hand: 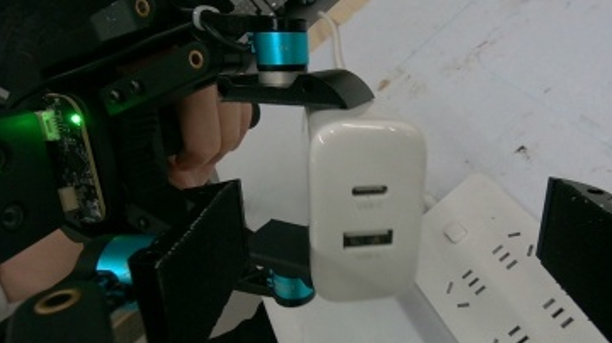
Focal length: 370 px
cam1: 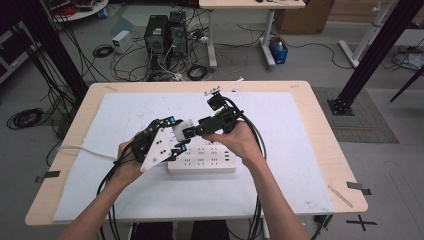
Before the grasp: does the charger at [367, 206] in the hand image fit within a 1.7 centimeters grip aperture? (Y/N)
N

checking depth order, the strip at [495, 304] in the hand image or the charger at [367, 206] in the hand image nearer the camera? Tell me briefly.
It looks like the charger is nearer.

